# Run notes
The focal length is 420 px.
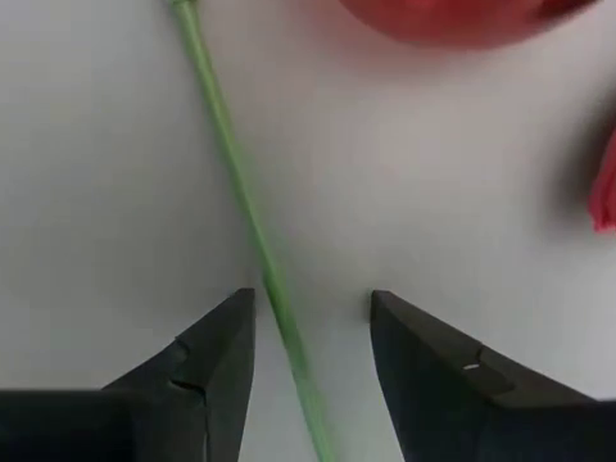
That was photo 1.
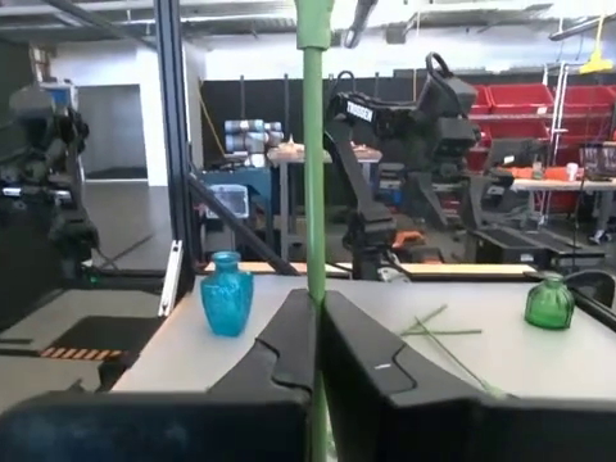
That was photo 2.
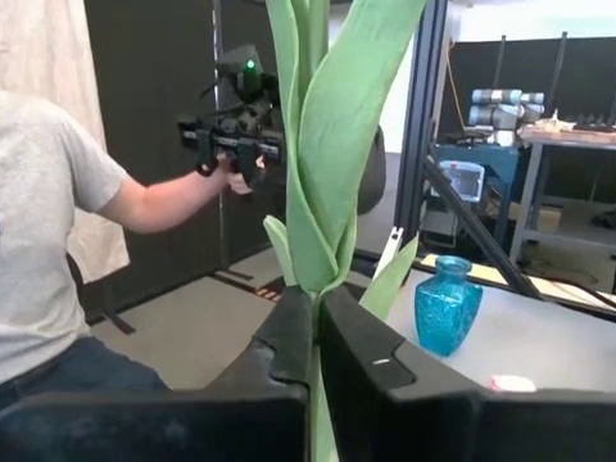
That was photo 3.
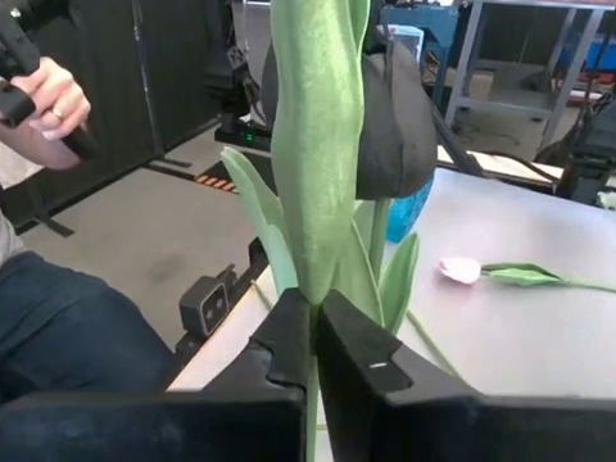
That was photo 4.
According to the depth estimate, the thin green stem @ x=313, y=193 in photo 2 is 4.3 in from the camera.
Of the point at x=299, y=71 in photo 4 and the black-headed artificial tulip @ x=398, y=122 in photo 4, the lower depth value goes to the point at x=299, y=71 in photo 4.
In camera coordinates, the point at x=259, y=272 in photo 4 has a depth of 19.9 in.
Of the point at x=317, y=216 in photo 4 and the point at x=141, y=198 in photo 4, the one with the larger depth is the point at x=141, y=198 in photo 4.
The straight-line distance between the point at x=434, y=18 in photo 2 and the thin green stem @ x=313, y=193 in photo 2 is 204.0 in.
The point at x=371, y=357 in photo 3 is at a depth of 2.7 in.
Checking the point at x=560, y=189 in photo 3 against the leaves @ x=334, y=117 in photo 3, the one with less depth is the leaves @ x=334, y=117 in photo 3.
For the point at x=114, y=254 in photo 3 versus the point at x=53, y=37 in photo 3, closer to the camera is the point at x=53, y=37 in photo 3.
